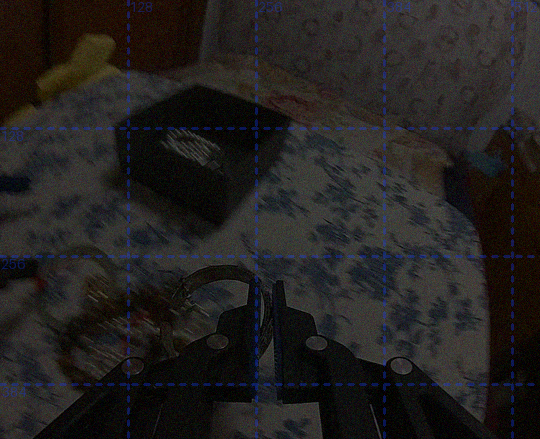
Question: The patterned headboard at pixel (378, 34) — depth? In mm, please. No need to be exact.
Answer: 1485 mm.

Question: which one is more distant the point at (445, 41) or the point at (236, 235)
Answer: The point at (445, 41).

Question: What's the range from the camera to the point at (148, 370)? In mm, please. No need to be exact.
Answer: 65 mm.

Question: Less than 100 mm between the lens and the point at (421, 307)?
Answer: No.

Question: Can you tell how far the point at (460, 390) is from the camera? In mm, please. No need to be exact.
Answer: 160 mm.

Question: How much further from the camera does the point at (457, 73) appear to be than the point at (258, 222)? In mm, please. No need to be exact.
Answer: 1137 mm.

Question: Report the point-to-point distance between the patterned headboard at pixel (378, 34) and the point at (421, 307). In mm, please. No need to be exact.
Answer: 1984 mm.

